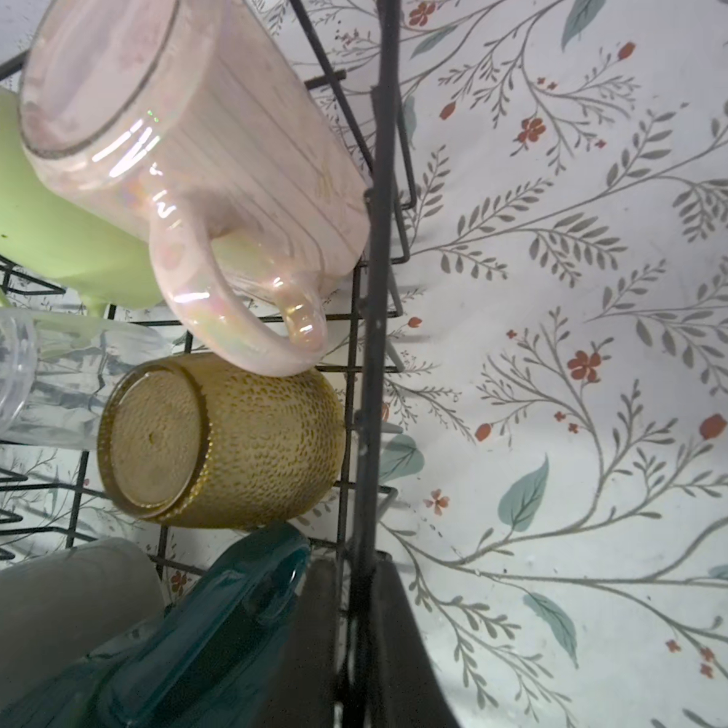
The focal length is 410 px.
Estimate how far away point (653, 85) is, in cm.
19.0
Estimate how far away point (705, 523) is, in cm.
15.5
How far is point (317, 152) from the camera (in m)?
0.156
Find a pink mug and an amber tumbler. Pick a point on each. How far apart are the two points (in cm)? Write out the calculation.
Pink mug: at (179, 134), depth ≈ 11.3 cm
Amber tumbler: at (220, 447), depth ≈ 14.3 cm
Offset in the image plane ≈ 8.6 cm
Depth offset = 14.3 − 11.3 = 3.0 cm
Total distance = √(offset in the image plane² + depth offset²) = √(8.6² + 3.0²) = 9.1 cm
